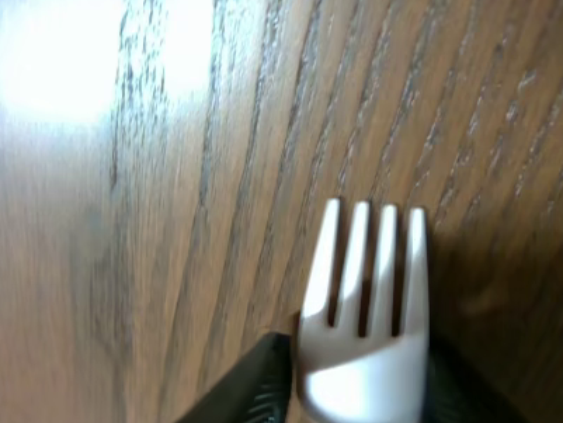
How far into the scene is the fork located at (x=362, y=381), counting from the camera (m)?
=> Roughly 0.085m.
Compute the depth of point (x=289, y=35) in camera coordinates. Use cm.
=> 7.6cm from the camera.
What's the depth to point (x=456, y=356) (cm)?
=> 7.6cm from the camera.
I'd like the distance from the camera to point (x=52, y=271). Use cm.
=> Looks like 11.2cm.
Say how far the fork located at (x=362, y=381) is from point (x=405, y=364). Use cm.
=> ~0.8cm
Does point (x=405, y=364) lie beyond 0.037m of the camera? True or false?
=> True.
